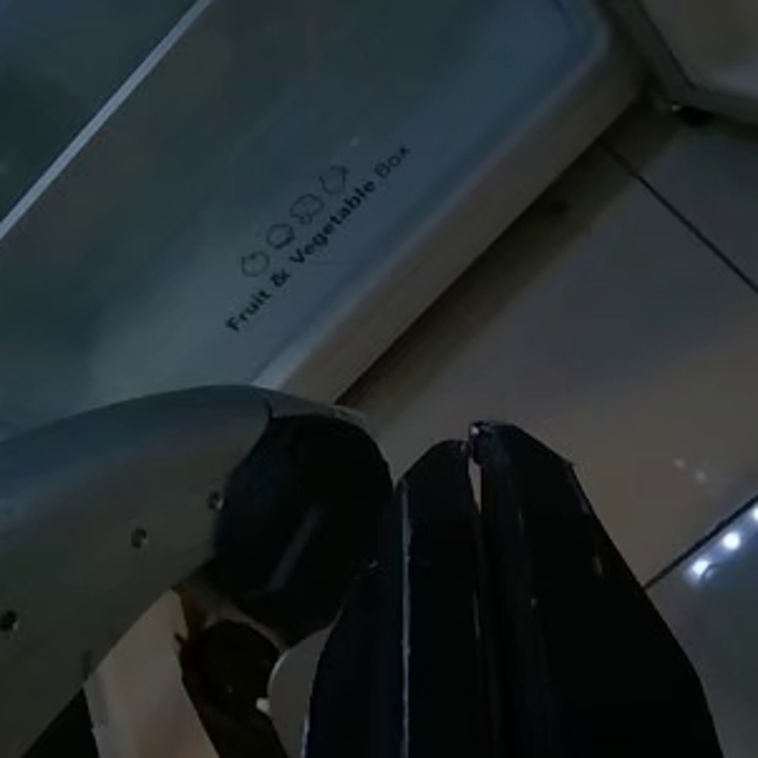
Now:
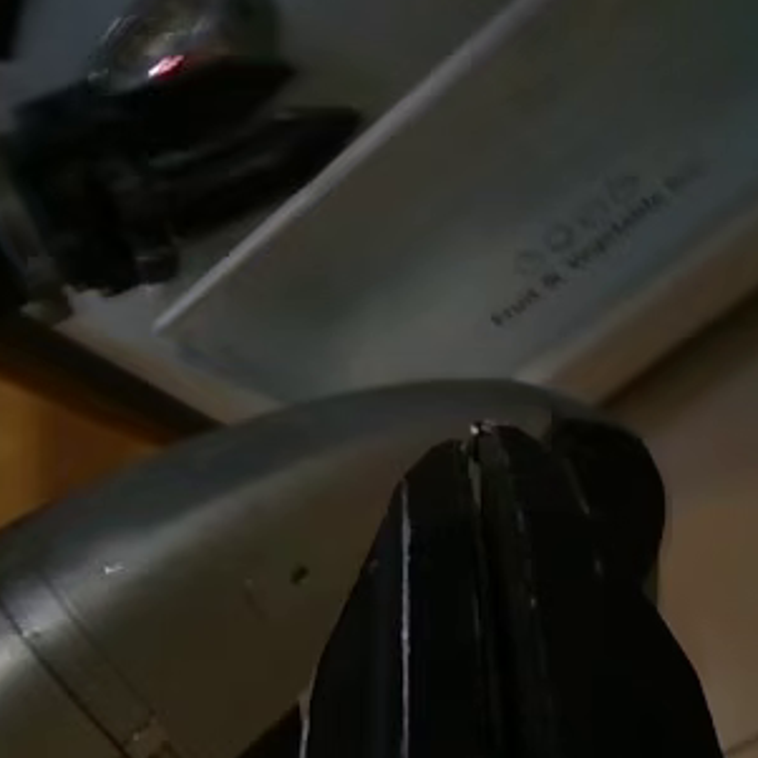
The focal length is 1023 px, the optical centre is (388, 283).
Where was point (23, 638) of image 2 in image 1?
out of view
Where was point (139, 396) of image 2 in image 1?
out of view
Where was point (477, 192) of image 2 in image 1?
[188, 201]
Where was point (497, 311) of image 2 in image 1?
[231, 316]
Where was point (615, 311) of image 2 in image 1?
[347, 299]
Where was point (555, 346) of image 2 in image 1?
[294, 342]
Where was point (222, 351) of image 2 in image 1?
out of view
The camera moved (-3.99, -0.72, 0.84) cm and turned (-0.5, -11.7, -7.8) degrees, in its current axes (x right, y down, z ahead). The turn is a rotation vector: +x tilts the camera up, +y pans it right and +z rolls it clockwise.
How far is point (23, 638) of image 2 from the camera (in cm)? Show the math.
Match in image 1: out of view, so can't triangulate
Depth by eye ~ 30.3 cm
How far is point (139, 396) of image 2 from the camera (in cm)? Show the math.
Match in image 1: out of view, so can't triangulate
Depth by eye ~ 63.7 cm
